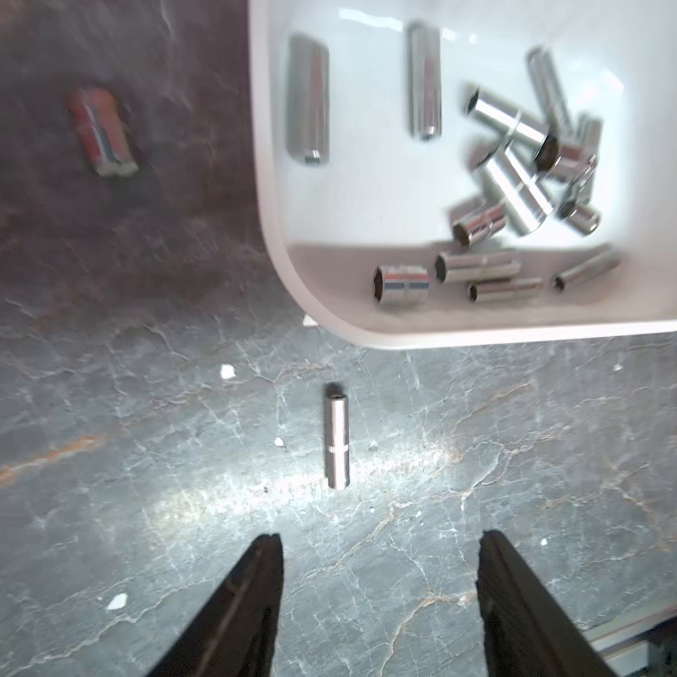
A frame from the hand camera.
The thin chrome socket seen at [310, 57] is positioned to the gripper's left.
The slim socket seen at [456, 266] is positioned to the gripper's right.
To center the short socket seen at [486, 219] on the tool axis, the gripper moves 59 mm right and 48 mm up.
